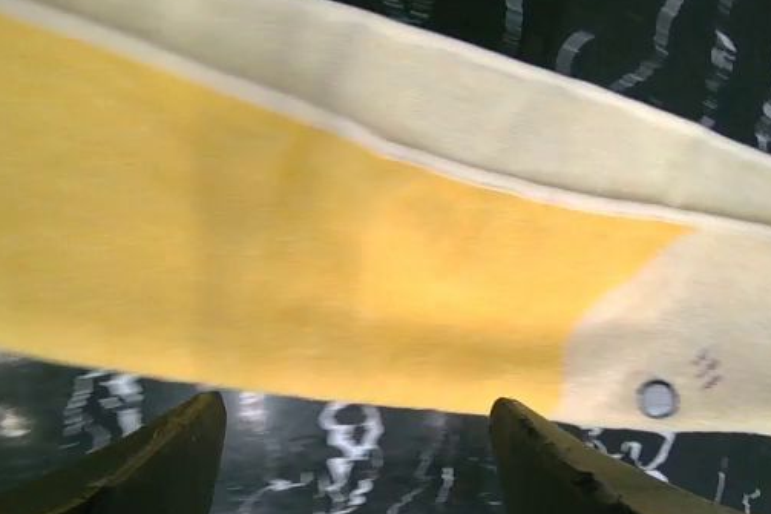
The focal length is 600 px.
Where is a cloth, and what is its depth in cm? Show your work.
Position in the image: (356, 206)
Opposite edges: (342, 397), (384, 21)
Size in pixels = √((384 - 342)² + (397 - 21)²) = 378 px
Real size ≈ 14.1 cm
Depth = focal length · real size / size in pixels = 600 · 14.1 / 378 = 22.4 cm
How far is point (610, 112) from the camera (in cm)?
24.3
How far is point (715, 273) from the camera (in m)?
0.277
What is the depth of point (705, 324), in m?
0.280
